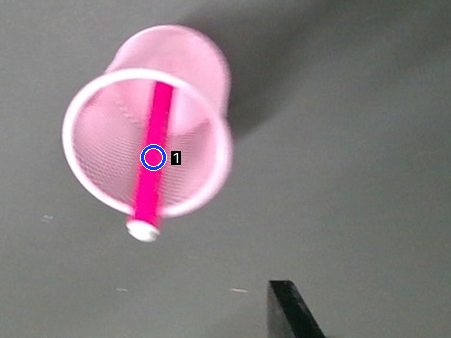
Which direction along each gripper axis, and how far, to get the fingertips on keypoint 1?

8 mm to the right, 36 mm up, 116 mm forward.

